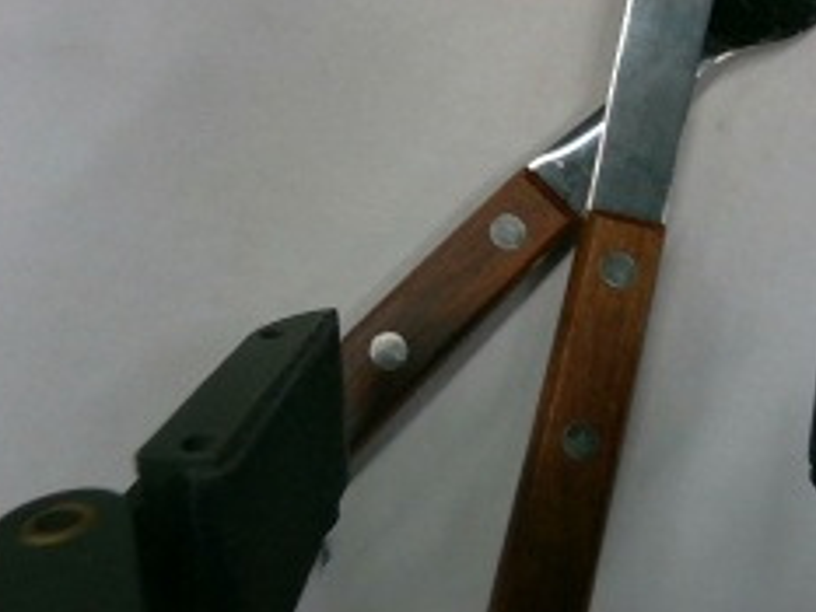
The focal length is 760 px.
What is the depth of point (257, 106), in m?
0.13
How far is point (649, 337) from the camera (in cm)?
13.1
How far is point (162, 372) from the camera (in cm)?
12.7
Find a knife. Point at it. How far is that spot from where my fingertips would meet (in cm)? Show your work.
Where the fingertips would meet: pixel (586, 355), depth ≈ 11.4 cm
Knife: pixel (562, 508), depth ≈ 11.8 cm
Forward = object depth − fingertip depth = 11.8 − 11.4 = 0.4 cm
Right of the fingertips ≈ -0.3 cm
Down from the fingertips ≈ 2.4 cm
Distance = √(forward² + right² + down²) = √(0.4² + (-0.3)² + 2.4²) = 2.5 cm
